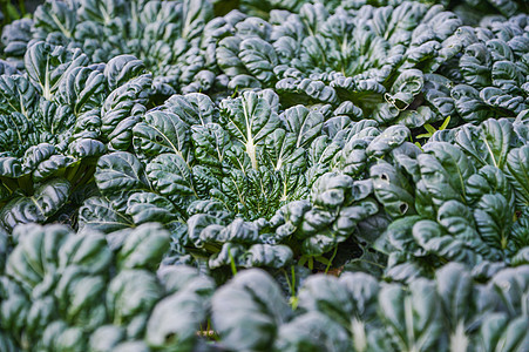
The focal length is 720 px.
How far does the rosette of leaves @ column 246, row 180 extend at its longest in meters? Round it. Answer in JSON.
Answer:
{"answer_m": 0.31}
